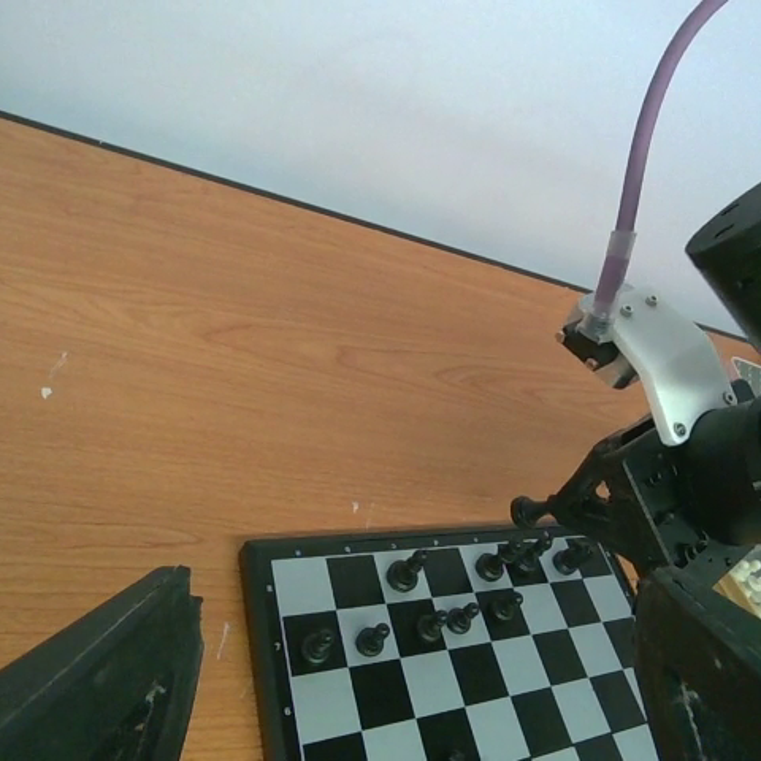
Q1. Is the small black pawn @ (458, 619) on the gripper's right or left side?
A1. right

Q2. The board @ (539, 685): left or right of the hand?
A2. right

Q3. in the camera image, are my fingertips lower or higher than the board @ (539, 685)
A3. higher

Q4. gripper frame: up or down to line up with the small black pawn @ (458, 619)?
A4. down

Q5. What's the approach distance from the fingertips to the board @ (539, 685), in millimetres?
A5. 189

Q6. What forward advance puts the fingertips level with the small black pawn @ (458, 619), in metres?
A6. 0.207

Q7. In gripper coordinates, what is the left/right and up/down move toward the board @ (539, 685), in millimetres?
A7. 74 right / 249 down

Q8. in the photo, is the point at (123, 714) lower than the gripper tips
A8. yes

